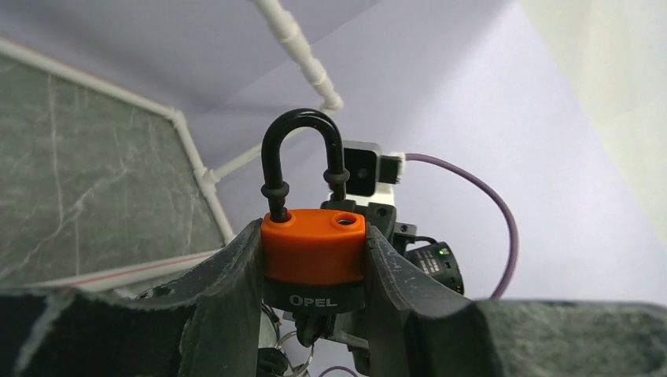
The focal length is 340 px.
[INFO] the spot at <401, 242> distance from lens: 26.6 cm
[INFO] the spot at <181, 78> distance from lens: 77.3 cm
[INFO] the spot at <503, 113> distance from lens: 79.2 cm
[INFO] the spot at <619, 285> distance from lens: 72.7 cm
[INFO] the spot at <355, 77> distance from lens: 85.9 cm
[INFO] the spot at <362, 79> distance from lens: 85.6 cm
